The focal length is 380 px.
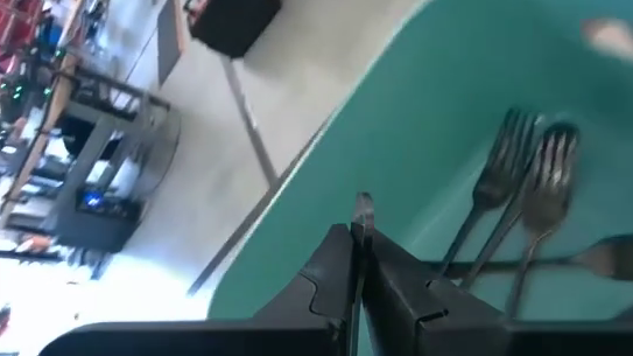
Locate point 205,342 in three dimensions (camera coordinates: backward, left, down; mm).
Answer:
(-35, 10, 15)

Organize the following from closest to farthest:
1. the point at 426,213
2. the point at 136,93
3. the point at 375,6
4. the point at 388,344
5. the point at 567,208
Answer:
1. the point at 388,344
2. the point at 567,208
3. the point at 426,213
4. the point at 375,6
5. the point at 136,93

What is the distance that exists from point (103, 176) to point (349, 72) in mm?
2349

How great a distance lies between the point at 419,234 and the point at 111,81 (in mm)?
3251

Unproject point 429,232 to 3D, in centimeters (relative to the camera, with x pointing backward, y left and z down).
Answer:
(-27.7, -8.3, 4.0)

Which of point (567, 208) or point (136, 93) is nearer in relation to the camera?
point (567, 208)

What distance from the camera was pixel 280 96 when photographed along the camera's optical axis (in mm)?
2072

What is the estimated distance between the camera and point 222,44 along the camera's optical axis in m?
2.342

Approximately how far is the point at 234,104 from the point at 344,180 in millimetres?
2287

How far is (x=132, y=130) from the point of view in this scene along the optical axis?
2772 mm

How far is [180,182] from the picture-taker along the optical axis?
2.696 meters

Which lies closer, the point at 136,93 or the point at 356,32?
the point at 356,32

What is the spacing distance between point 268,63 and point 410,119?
7.082ft

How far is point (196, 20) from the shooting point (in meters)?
2.209

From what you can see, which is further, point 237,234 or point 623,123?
point 237,234

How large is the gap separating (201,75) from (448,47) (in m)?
2.968

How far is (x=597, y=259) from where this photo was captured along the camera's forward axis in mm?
201

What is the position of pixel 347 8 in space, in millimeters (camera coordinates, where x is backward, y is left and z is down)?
(-1864, -156, -839)

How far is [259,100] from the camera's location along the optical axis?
2.213m

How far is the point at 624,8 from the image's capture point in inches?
5.19

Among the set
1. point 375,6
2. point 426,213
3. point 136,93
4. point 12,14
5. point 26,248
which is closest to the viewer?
point 426,213

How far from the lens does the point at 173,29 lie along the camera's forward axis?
371.4 cm

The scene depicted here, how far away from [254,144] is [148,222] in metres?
1.342
